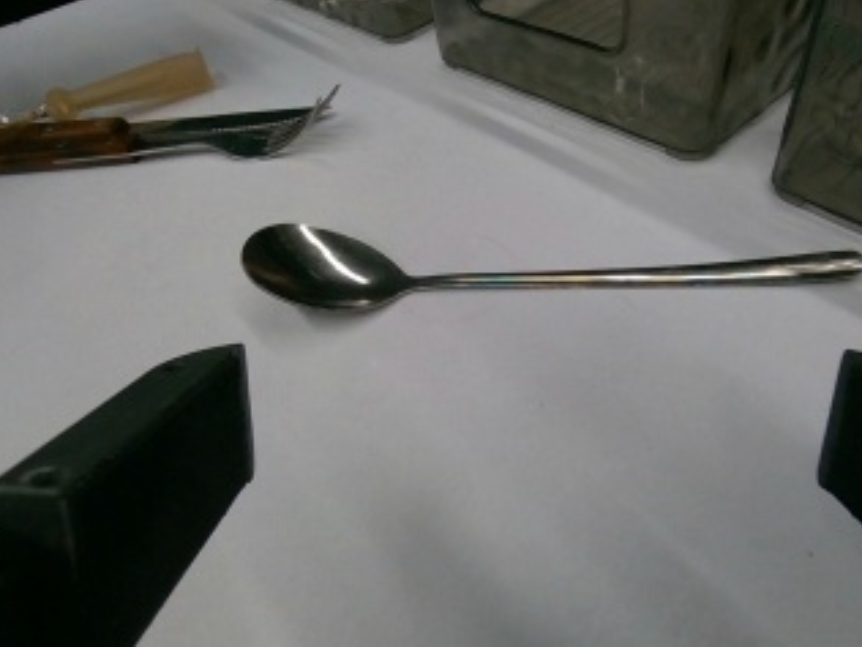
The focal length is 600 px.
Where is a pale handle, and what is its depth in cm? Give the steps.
Location: (170, 80)
Edge pixels: (47, 113), (205, 69)
Span in the image = sqrt((205 - 47)^2 + (113 - 69)^2) = 164 px
Physical span: about 8.2 cm
Depth = focal length * physical span / span in the image = 600 * 8.2 / 164 = 30.0 cm
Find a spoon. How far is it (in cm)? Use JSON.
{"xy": [312, 266], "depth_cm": 18.4}
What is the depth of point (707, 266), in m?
0.174
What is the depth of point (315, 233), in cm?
18.9
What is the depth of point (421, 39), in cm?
31.2
